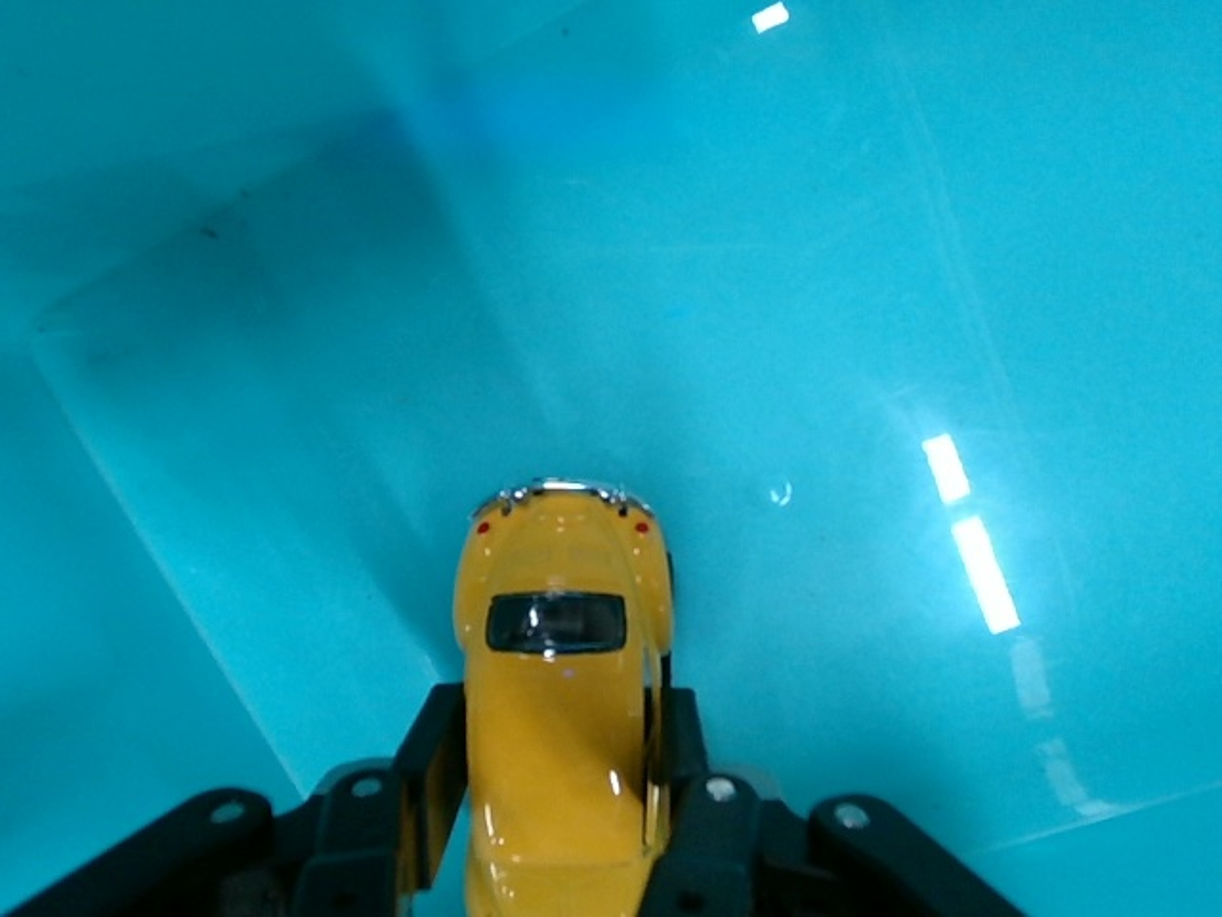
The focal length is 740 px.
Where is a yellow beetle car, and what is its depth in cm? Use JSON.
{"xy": [562, 591], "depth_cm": 14.8}
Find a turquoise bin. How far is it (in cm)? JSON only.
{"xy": [842, 277], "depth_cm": 15.6}
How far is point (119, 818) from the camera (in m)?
0.16
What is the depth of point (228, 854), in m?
0.10
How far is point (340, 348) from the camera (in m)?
0.17
